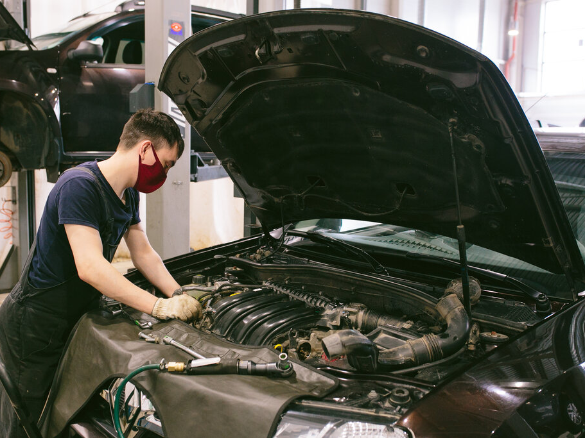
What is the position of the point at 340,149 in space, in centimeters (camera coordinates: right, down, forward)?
(19, -28, 217)

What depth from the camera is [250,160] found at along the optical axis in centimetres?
244

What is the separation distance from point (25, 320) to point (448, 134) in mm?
1651

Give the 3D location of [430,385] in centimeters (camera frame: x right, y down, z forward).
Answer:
(35, 42, 136)

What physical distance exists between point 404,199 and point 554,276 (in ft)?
2.03

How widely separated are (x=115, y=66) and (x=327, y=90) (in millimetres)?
3570

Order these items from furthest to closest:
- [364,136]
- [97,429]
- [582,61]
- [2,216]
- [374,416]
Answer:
[582,61], [2,216], [364,136], [97,429], [374,416]

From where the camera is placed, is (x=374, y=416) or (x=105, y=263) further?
(x=105, y=263)

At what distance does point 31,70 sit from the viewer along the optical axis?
4.42 meters

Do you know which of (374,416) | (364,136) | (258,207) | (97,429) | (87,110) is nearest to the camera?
(374,416)

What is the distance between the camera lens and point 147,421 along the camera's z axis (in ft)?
5.07

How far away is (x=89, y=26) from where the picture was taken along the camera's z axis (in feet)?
15.7

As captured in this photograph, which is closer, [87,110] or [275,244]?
[275,244]

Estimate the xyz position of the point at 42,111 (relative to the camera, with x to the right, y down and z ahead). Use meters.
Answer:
(-2.09, -0.90, 4.47)

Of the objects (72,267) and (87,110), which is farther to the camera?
(87,110)

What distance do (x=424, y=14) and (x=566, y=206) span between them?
8.19 metres

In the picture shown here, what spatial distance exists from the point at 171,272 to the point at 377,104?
1.27 meters

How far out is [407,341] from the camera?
1572 mm

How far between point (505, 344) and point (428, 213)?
30.1 inches

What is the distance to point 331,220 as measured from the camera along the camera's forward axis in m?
2.90

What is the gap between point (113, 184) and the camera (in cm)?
202

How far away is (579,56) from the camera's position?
39.1ft

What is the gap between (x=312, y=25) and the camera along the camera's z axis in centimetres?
160
